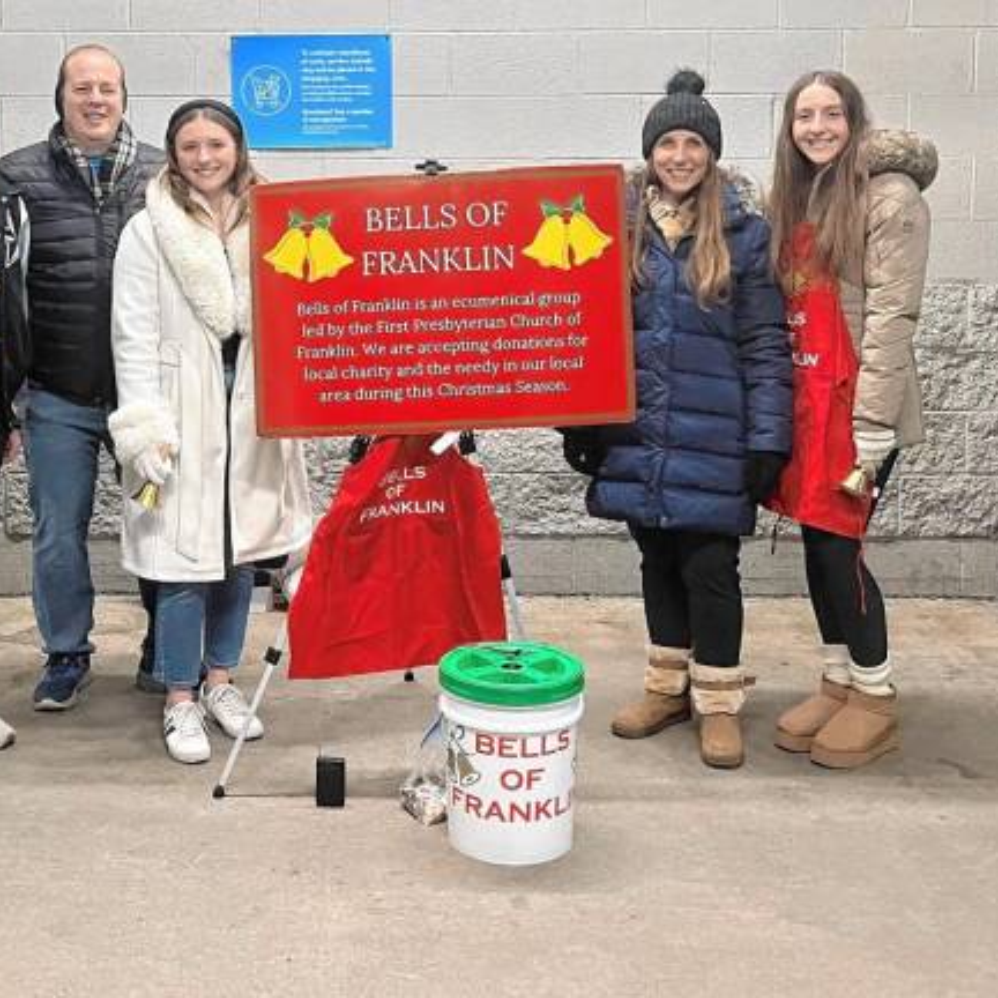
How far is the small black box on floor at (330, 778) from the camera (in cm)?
395.7
